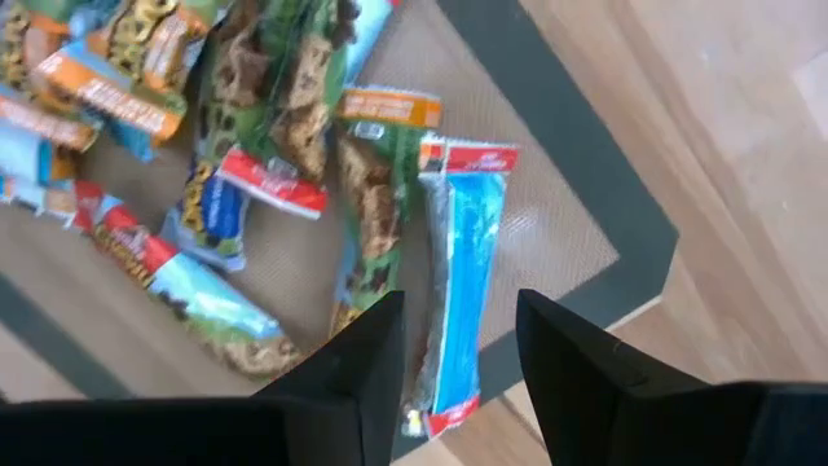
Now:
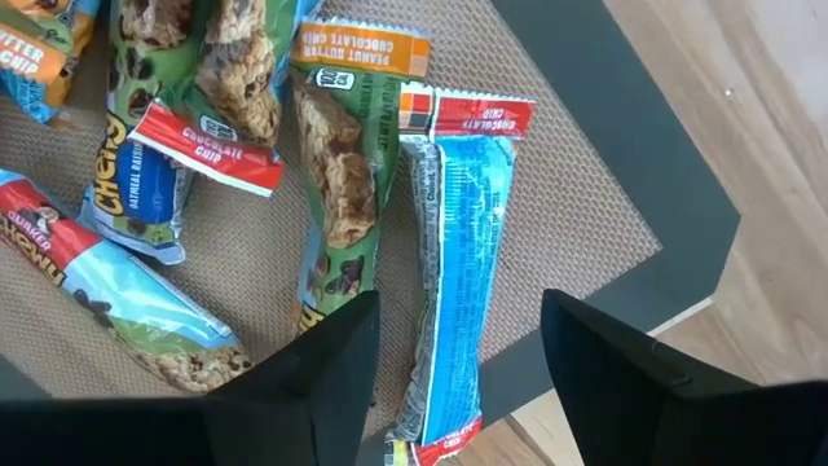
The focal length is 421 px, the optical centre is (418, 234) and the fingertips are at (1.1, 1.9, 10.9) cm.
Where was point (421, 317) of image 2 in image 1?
[432, 312]
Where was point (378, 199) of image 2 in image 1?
[401, 221]
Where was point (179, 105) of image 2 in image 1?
[252, 150]
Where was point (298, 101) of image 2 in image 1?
[341, 147]
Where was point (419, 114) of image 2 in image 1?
[434, 159]
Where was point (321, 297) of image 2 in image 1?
[357, 296]
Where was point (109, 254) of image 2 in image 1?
[186, 262]
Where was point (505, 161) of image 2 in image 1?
[497, 193]
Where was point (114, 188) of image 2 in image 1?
[199, 211]
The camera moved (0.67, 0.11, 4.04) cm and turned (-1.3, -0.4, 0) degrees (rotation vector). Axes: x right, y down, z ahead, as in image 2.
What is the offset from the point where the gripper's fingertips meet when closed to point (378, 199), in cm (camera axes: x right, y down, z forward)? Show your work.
Same point in image 1: (401, 221)
Lens distortion: small
With the camera's turn undone = (401, 221) rotated by (1.3, 0.4, 0) degrees = (404, 211)
Parallax in x = 404 − 378 = 26 px
Pixels from centre = 404 − 418 = -14 px
Depth = (focal length × move right − pixels from centre × move ahead) / parallax = (421 × 0.67 − (-14) × 4.04) / 26 = (282.07 − (-56.56)) / 26 = 338.63 / 26 = 13.0 cm
Right of the camera = (x − centre x) × depth / focal length = (378 − 418) × 13.0 / 421 = -1.2 cm
Down from the camera = (y − centre y) × depth / focal length = (199 − 234) × 13.0 / 421 = -1.1 cm
Offset = (right, down, depth) − fingertips = (-1.2, -1.1, 13.0) − (1.1, 1.9, 10.9) = (-2.3, -3.0, 2.1) cm
Would closing now pinch that exact spot? no
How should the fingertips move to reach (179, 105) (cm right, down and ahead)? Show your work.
Same point in image 1: (252, 150)
Lens distortion: small
With the camera's turn undone = (252, 150) rotated by (1.3, 0.4, 0) degrees = (255, 140)
Parallax in x = 255 − 179 = 76 px
Pixels from centre = 255 − 418 = -163 px
Depth = (focal length × move right − pixels from centre × move ahead) / parallax = (421 × 0.67 − (-163) × 4.04) / 76 = (282.07 − (-658.52)) / 76 = 940.59 / 76 = 12.4 cm
Right of the camera = (x − centre x) × depth / focal length = (179 − 418) × 12.4 / 421 = -7.0 cm
Down from the camera = (y − centre y) × depth / focal length = (105 − 234) × 12.4 / 421 = -3.8 cm
Offset = (right, down, depth) − fingertips = (-7.0, -3.8, 12.4) − (1.1, 1.9, 10.9) = (-8.1, -5.7, 1.5) cm
Would closing now pinch that exact spot? no
